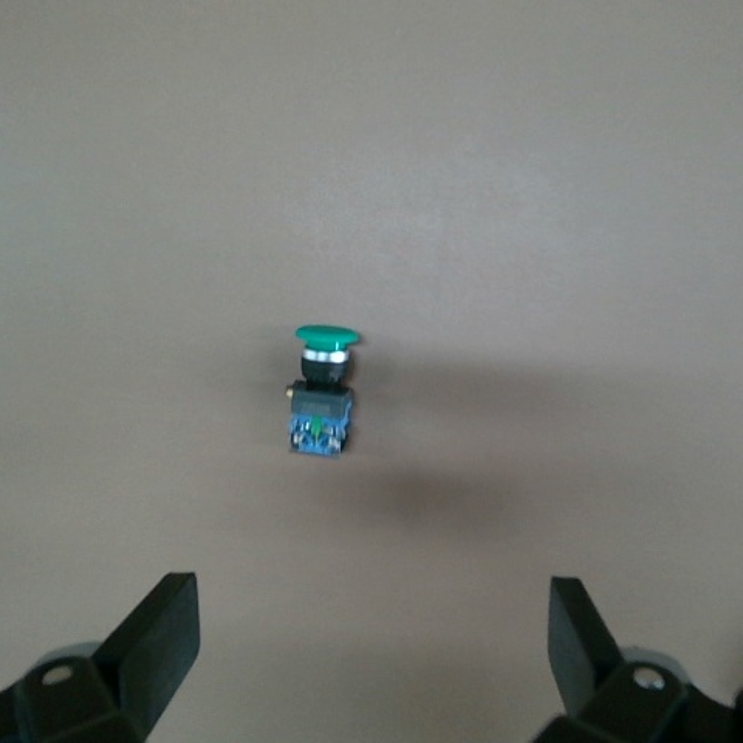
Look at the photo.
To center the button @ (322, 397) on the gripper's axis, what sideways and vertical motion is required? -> 46 millimeters to the left, 22 millimeters up
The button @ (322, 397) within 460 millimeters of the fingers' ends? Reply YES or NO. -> YES
